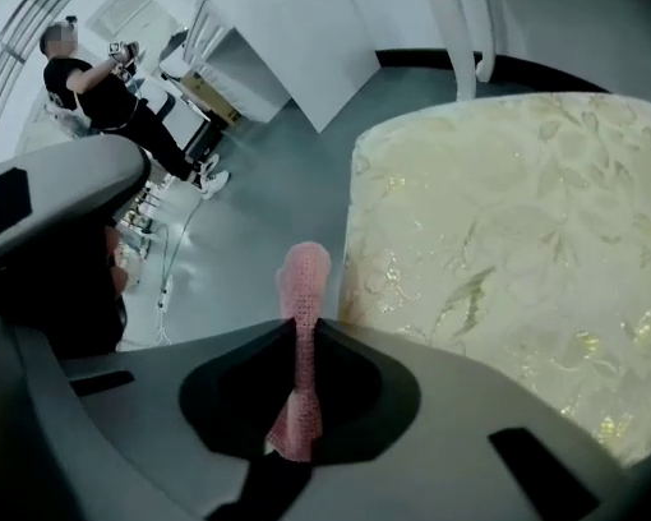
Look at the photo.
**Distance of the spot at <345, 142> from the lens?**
71.8 cm

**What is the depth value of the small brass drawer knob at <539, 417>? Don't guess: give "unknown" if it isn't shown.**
unknown

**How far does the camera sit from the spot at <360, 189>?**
12.5 cm

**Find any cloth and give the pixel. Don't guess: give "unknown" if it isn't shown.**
<303, 291>

